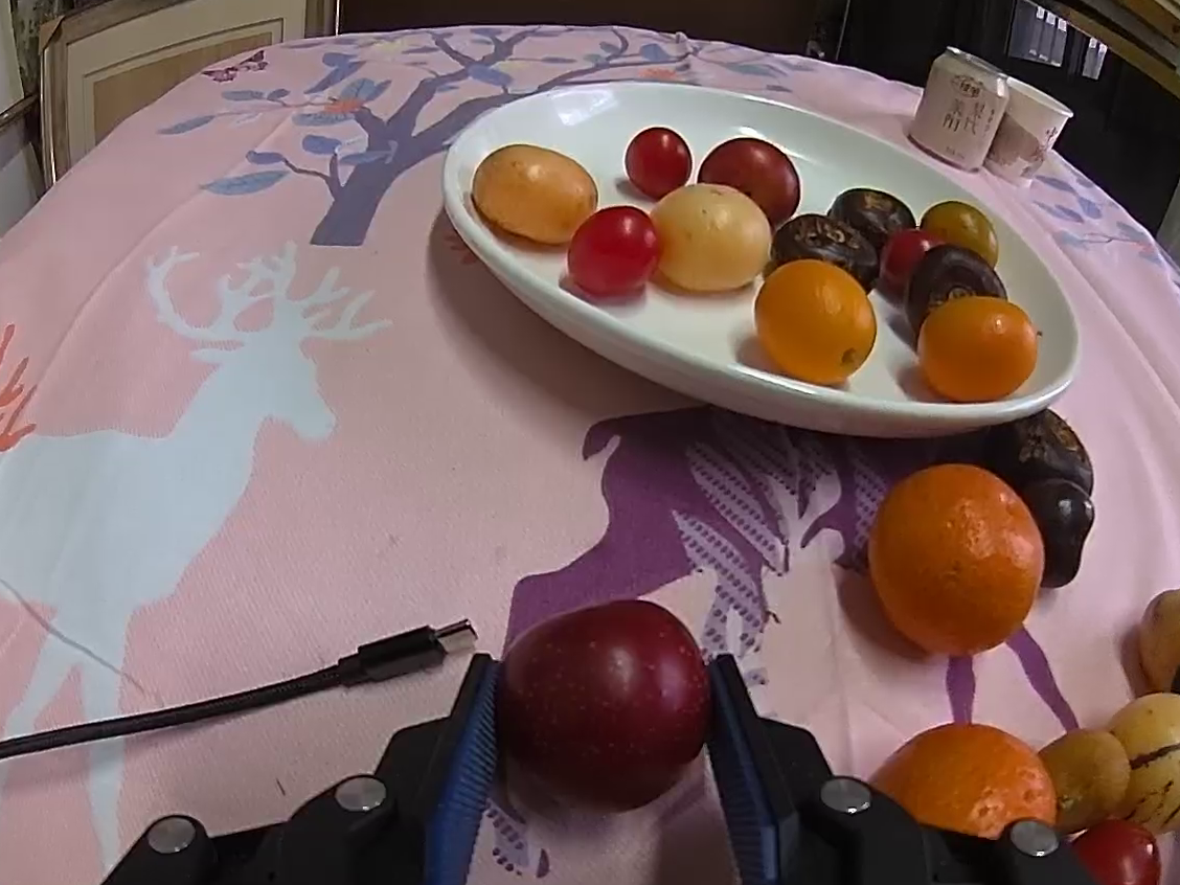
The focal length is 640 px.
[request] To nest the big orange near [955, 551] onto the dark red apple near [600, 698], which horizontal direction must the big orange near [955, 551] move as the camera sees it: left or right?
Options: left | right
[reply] left
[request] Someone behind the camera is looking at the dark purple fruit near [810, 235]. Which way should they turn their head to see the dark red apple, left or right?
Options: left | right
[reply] left
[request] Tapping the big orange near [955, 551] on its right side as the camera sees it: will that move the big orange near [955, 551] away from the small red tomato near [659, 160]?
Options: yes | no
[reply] no
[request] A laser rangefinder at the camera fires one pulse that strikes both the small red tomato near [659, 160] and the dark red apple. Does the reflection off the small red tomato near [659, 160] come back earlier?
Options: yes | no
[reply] no
